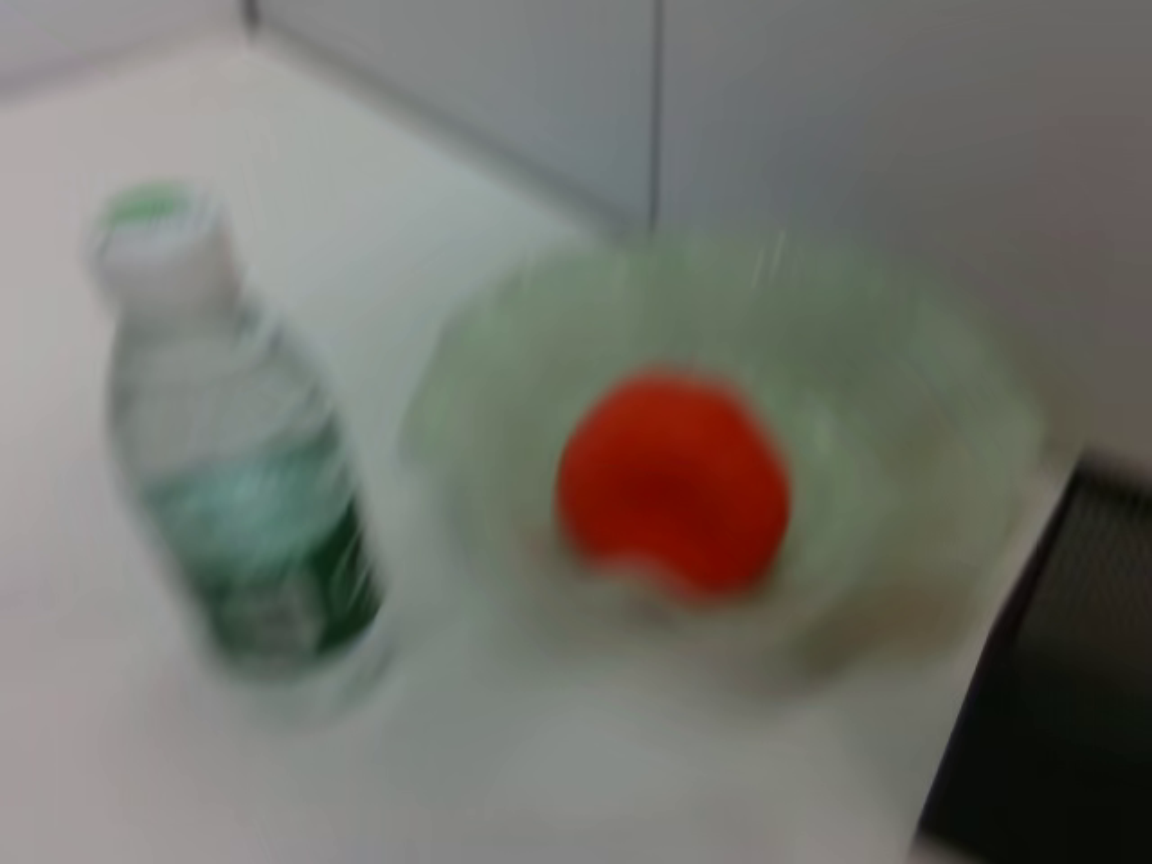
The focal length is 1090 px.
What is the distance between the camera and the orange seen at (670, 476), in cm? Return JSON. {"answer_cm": 35.1}
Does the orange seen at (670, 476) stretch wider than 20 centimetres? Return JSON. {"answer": false}
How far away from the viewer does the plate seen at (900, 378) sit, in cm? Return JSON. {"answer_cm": 42.1}
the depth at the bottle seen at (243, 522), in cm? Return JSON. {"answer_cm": 28.7}
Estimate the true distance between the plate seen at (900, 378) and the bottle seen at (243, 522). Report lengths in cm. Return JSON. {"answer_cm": 25.4}
